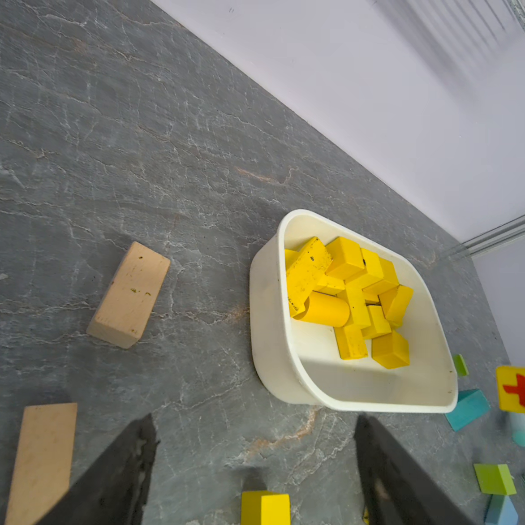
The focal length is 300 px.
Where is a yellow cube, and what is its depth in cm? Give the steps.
Location: (347, 264)
Endpoints: (345, 239), (345, 279)
Size in the image = 279 - 239 = 40 px
True size ≈ 4.1 cm
Distance from the camera = focal length × true size / size in the image = 300 × 4.1 / 40 = 30.8 cm
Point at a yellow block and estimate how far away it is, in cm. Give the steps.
Location: (266, 514)
Endpoints: (241, 514), (290, 514)
Size in the image = 290 - 241 = 49 px
True size ≈ 3.3 cm
Distance from the camera = focal length × true size / size in the image = 300 × 3.3 / 49 = 20.2 cm
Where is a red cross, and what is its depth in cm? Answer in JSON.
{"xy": [520, 389], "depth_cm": 20.5}
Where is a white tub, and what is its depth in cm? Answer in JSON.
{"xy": [302, 370], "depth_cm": 20.6}
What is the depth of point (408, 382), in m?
0.355
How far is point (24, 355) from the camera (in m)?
0.176
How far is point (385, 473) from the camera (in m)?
0.074
